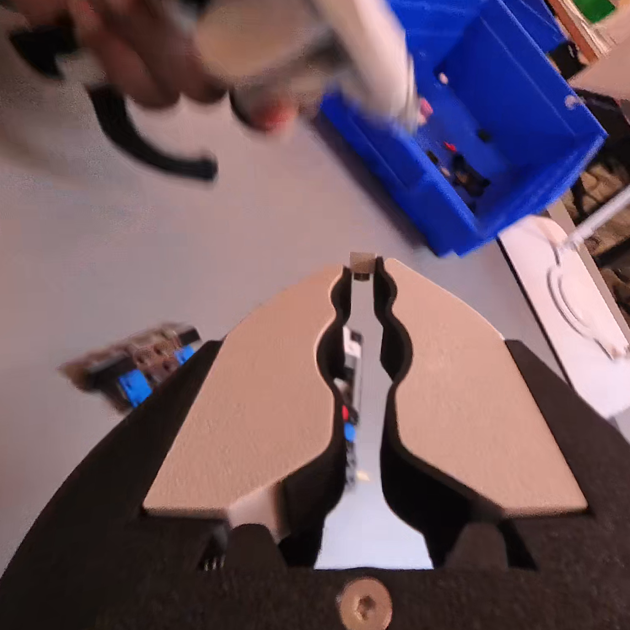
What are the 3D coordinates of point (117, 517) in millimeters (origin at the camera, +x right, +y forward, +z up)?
(-27, 67, -28)

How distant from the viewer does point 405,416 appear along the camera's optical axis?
0.253ft

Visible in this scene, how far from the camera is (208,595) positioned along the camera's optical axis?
0.054 metres

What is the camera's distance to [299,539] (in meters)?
0.202

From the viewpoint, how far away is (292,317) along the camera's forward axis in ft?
0.341

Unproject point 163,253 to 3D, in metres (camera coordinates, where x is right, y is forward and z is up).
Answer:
(-0.074, 0.233, 0.032)

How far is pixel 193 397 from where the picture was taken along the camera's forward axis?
0.085 metres

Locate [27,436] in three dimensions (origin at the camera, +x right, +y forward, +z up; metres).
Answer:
(-0.100, 0.173, -0.042)

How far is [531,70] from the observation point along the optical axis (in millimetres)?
469

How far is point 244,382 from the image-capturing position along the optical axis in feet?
0.288

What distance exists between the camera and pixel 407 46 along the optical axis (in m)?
0.435

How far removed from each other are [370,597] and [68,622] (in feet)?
0.116

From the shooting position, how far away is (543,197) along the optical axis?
30.2 centimetres
